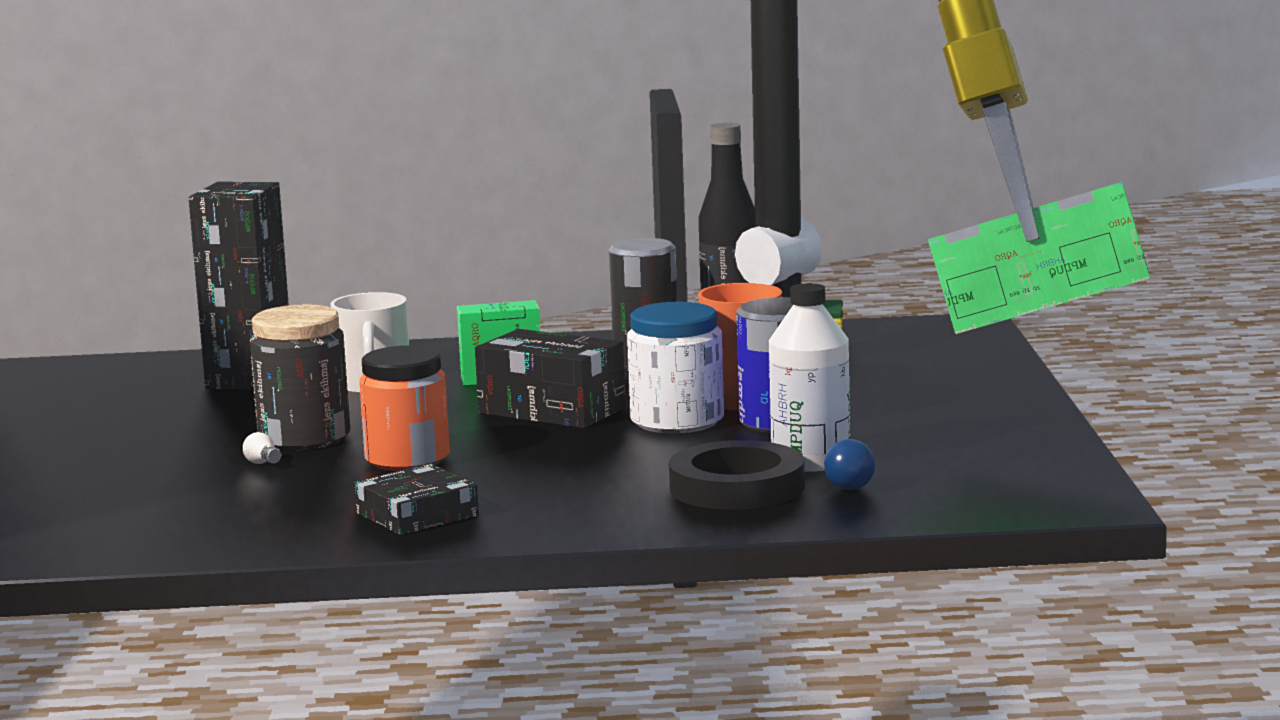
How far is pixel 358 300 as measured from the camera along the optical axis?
2.46 m

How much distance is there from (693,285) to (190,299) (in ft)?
4.38

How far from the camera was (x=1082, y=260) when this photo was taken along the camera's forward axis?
7.155ft

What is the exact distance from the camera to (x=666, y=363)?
7.305 feet

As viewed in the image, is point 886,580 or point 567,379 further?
point 886,580

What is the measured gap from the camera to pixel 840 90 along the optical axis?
20.574ft

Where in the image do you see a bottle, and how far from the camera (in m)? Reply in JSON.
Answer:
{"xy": [809, 378], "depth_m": 2.106}

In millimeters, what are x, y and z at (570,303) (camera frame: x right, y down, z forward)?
(-167, -136, 5955)

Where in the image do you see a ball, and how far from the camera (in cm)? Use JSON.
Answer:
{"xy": [849, 464], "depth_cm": 205.1}

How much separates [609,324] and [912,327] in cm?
328.5

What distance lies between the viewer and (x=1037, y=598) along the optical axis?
403.2cm

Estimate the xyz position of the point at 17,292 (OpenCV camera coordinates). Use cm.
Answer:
(-130.5, -14.1, 519.0)

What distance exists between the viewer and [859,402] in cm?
232.2

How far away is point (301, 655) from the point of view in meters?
3.91

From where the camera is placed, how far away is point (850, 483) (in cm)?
205.8

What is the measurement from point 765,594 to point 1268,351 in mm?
1797

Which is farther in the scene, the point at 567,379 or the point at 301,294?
the point at 301,294

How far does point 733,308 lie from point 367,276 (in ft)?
11.28

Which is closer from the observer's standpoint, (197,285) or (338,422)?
(338,422)
